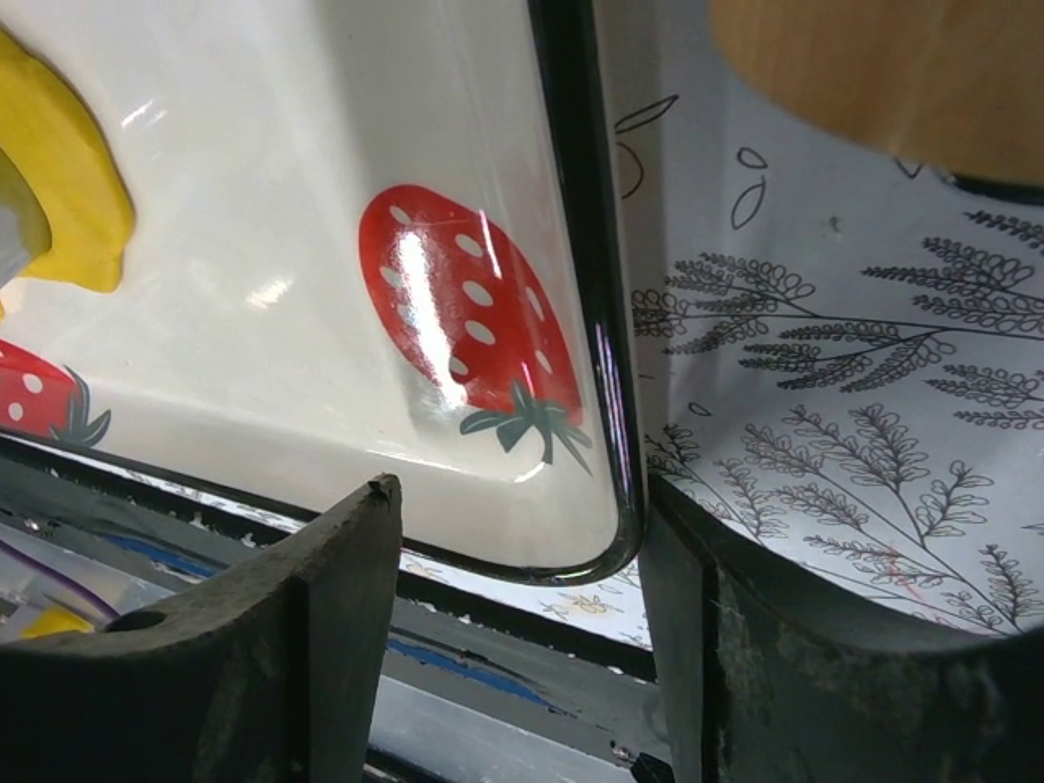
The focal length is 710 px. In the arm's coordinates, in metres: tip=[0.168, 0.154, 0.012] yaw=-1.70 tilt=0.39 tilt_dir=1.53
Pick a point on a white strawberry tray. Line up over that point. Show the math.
White strawberry tray: pixel (333, 341)
Where the gripper would land: (530, 458)
Offset right in the picture ≈ -0.043 m
Offset up in the picture ≈ 0.021 m
Picture right, in the arm's axes = (cos(yaw), sin(yaw)) = (cos(-1.70), sin(-1.70)) = (-0.129, -0.992)
Picture up, in the arm's axes = (-sin(yaw), cos(yaw)) = (0.992, -0.129)
Move = offset right × picture right + offset up × picture up = -0.043 × (-0.129, -0.992) + 0.021 × (0.992, -0.129) = (0.026, 0.040) m
New position = tip + move = (0.168, 0.154) + (0.026, 0.040) = (0.194, 0.194) m
Length of the move = √(0.026² + 0.040²) = 0.048 m
Lined up before moving (within 0.02 m)? 0.048 ≥ 0.02, so no
